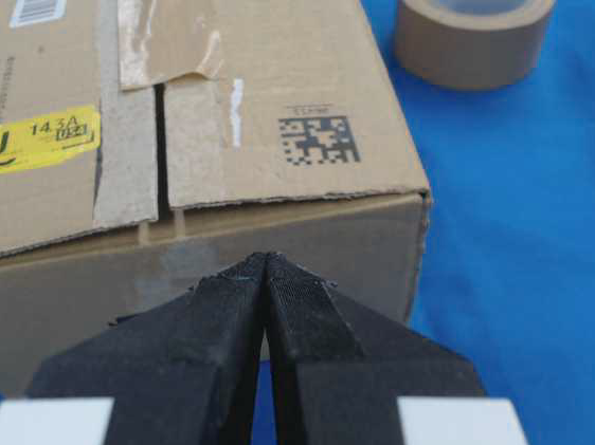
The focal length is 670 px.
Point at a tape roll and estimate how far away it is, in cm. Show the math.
Position in the image: (471, 43)
Opposite edges: (394, 45), (540, 45)
Span in pixels = 540 - 394 = 146 px
Actual span ≈ 9.7 cm
Depth = focal length · actual span / span in pixels = 670 · 9.7 / 146 = 44.5 cm
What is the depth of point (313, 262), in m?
0.270
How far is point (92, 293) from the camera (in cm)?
26.2
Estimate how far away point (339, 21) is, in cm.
32.4
